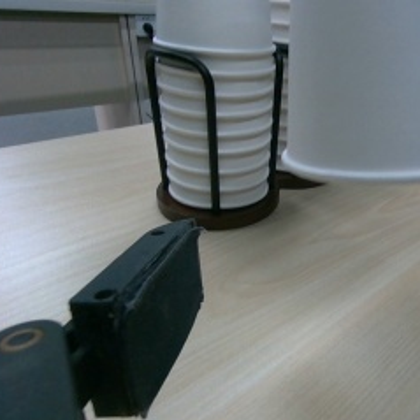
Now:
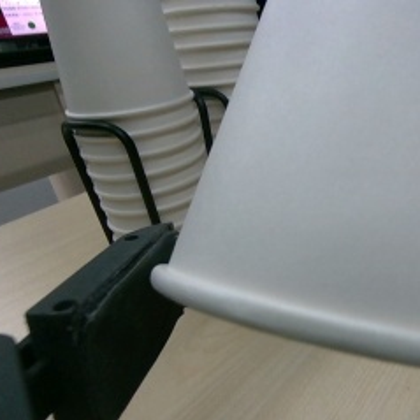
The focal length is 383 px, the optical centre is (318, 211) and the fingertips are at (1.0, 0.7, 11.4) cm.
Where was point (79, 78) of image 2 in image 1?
[176, 6]
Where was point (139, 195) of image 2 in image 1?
[205, 135]
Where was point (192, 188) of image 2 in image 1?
[255, 139]
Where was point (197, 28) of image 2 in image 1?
out of view
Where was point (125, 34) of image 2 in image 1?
out of view
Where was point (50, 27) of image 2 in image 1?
out of view
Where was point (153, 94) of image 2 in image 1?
[240, 39]
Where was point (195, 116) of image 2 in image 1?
[272, 71]
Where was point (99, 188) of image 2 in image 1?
[166, 120]
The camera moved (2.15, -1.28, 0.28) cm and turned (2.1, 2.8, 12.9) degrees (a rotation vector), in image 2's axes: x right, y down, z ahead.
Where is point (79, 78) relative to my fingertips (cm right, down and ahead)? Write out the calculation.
Same point in image 1: (176, 6)
Lens distortion: small
Without the rotation = (176, 6) rotated by (-2.1, -2.8, -12.9) degrees = (116, 58)
Shift in x = 116 - 79 = 37 px
Pixels from centre = 116 - 318 = -202 px
Depth = (focal length * move right - pixels from centre * move ahead) / shift = (383 * 2.15 - (-202) * 0.28) / 37 = (823.45 - (-56.56)) / 37 = 880.01 / 37 = 23.8 cm
Right of the camera ≈ -15.0 cm
Down from the camera ≈ -8.4 cm
From the fingertips = (right, down, depth) - fingertips = (-15.0, -8.4, 23.8) - (1.0, 0.7, 11.4) = (-16.0, -9.1, 12.4) cm
Between the fingers? no
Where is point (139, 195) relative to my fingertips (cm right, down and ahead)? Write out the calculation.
Same point in image 1: (205, 135)
Lens distortion: small
Without the rotation = (205, 135) rotated by (-2.1, -2.8, -12.9) degrees = (172, 178)
Shift in x = 172 - 139 = 33 px
Pixels from centre = 172 - 318 = -146 px
Depth = (focal length * move right - pixels from centre * move ahead) / shift = (383 * 2.15 - (-146) * 0.28) / 33 = (823.45 - (-40.88)) / 33 = 864.33 / 33 = 26.2 cm
Right of the camera = (x - centre x) * depth / focal length = (139 - 318) * 26.2 / 383 = -12.2 cm
Down from the camera = (y - centre y) * depth / focal length = (195 - 211) * 26.2 / 383 = -1.1 cm
From the fingertips = (right, down, depth) - fingertips = (-12.2, -1.1, 26.2) - (1.0, 0.7, 11.4) = (-13.2, -1.8, 14.8) cm
Between the fingers? no
